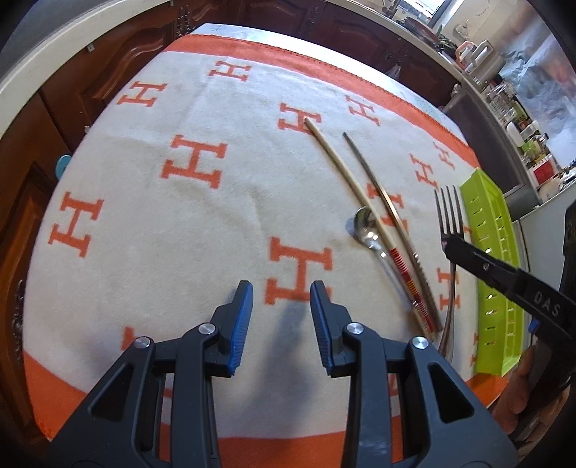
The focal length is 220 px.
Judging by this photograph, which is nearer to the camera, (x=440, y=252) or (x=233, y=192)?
(x=233, y=192)

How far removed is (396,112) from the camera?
28.2cm

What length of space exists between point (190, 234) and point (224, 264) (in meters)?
0.03

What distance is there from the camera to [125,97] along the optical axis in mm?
161

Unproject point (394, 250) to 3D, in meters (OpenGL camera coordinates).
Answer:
(0.095, -0.020, -0.170)

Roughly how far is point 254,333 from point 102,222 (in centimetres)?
12.8

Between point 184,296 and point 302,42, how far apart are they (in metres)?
0.46

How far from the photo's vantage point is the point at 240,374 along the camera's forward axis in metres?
0.11

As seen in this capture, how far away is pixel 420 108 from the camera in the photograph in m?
0.35

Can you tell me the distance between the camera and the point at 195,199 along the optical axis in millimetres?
144

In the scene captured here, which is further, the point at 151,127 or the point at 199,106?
the point at 199,106

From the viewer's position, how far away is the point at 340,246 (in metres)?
0.16

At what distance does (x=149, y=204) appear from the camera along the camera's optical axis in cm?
13.3

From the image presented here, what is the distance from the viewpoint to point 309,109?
0.707 feet

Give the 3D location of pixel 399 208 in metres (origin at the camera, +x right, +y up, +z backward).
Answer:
(0.116, 0.017, -0.196)

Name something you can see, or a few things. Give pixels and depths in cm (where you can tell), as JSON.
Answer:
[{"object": "cream-and-orange H-patterned cloth", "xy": [180, 223], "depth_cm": 13.5}, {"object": "lime-green slotted plastic tray", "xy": [493, 252]}]

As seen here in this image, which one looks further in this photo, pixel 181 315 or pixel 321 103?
pixel 321 103

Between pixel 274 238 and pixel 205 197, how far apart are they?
0.182 ft
